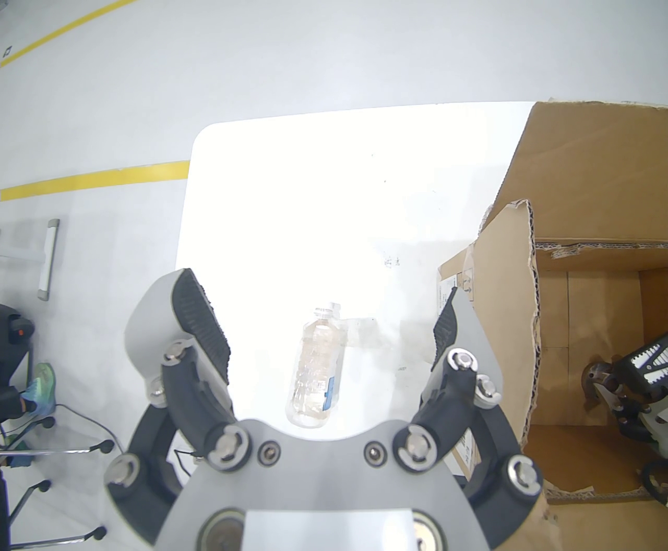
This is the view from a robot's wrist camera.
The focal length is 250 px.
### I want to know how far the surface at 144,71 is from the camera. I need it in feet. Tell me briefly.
About 4.5ft from the camera.

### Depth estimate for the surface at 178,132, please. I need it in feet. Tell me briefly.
Maybe 4.2ft.

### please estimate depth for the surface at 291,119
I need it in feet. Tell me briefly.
Looks like 1.5ft.

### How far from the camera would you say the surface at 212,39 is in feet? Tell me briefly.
It's about 4.2ft away.

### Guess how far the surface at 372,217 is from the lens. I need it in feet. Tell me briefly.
1.4ft, roughly.

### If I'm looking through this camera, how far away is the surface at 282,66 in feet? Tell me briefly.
That's 3.9ft.

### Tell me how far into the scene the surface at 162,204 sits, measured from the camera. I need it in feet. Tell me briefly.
Maybe 4.1ft.

